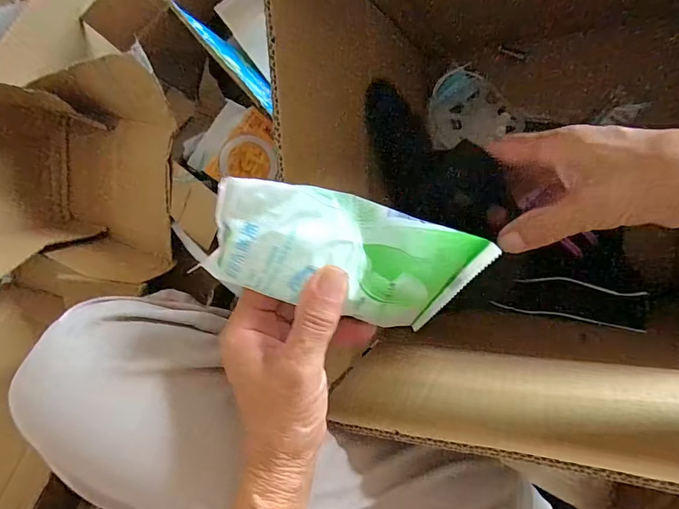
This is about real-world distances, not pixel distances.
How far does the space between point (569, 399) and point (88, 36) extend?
0.70 m

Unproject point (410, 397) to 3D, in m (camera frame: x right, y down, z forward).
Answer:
(0.056, 0.111, 0.325)

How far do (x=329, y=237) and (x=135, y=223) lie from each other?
49.5 cm

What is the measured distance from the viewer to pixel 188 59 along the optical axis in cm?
62.4

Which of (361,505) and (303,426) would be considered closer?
(303,426)

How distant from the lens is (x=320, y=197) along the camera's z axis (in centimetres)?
23.2

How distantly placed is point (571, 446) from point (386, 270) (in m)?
0.17

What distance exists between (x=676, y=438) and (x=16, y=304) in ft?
2.30

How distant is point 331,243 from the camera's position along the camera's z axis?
233mm

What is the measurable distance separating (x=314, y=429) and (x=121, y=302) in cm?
17.4

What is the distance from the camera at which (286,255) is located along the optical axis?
226 mm

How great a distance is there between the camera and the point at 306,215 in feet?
0.75

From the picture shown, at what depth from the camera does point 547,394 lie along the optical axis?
0.31 meters

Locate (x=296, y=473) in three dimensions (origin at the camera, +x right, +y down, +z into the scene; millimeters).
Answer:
(-24, 122, 232)

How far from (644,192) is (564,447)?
17.0 cm

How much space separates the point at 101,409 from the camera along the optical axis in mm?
253

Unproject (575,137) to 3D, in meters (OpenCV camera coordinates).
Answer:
(0.138, -0.068, 0.245)

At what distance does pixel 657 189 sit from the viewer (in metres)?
0.22

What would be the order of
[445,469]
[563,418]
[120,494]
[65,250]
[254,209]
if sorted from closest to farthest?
[254,209], [120,494], [563,418], [445,469], [65,250]

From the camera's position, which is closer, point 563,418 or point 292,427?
point 292,427

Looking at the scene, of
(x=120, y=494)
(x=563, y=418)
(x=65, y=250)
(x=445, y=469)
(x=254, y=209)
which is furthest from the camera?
(x=65, y=250)

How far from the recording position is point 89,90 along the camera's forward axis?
52.1 centimetres

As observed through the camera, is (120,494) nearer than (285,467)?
No
